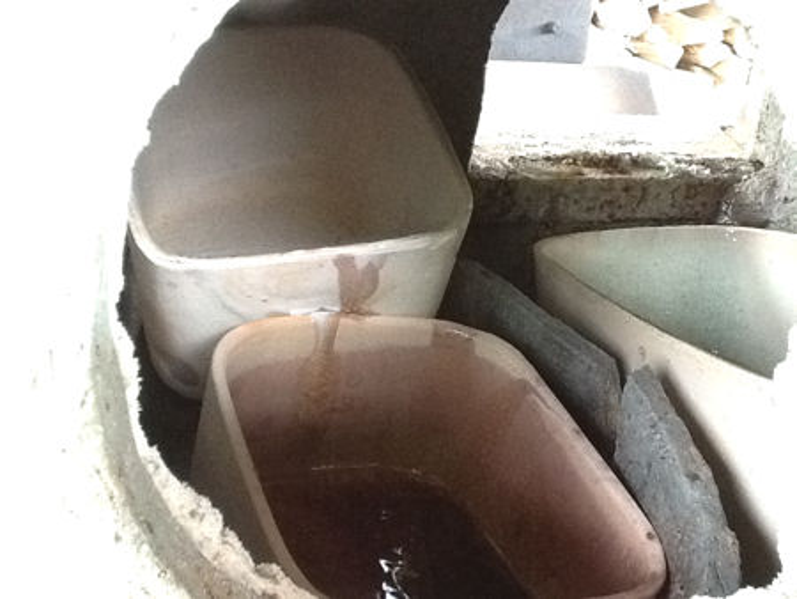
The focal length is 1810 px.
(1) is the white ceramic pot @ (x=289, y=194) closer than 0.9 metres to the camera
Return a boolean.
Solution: False
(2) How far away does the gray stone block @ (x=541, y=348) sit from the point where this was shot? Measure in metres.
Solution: 1.788
